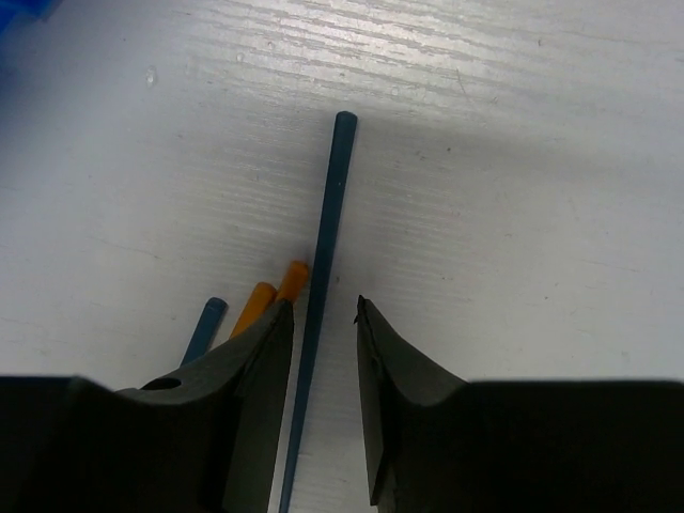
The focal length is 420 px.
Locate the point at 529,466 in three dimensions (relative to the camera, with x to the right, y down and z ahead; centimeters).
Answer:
(1.4, 1.5, 3.0)

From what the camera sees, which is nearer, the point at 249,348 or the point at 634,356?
the point at 249,348

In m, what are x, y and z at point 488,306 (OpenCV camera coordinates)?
(0.055, 0.016, 0.157)

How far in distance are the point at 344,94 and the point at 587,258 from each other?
103 mm

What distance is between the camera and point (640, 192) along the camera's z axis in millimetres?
141

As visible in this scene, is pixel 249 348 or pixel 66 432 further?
pixel 249 348

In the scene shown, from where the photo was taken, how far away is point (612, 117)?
13.3cm

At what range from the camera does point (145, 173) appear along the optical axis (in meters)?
0.143

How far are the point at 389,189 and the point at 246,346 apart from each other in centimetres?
7.4

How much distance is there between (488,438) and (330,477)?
17.7 centimetres

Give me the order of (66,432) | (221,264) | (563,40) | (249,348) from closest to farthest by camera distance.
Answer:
1. (66,432)
2. (249,348)
3. (563,40)
4. (221,264)

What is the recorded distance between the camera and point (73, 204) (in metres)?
0.147

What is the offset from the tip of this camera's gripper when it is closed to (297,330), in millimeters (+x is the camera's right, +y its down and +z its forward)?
(-11, 10, 12)

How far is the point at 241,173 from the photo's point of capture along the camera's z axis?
5.59 inches

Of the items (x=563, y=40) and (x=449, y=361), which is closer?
(x=563, y=40)

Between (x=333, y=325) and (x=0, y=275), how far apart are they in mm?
128

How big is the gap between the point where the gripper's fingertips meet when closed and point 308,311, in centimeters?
1.2

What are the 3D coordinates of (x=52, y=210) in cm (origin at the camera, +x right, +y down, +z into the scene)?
(-10.3, -1.9, 14.8)

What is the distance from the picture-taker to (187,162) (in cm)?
14.1

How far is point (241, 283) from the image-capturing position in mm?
156

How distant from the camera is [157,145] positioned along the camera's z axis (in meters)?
0.140

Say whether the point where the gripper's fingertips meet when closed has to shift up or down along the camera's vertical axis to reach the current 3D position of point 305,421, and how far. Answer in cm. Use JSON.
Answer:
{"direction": "down", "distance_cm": 5.1}

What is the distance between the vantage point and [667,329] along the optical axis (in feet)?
0.519

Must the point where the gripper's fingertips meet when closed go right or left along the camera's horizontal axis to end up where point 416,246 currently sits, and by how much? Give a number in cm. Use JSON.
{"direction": "right", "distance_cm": 3.3}

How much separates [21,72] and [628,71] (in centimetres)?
19.2

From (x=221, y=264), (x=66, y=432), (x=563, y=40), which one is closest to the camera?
(x=66, y=432)

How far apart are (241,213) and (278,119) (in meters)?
0.035
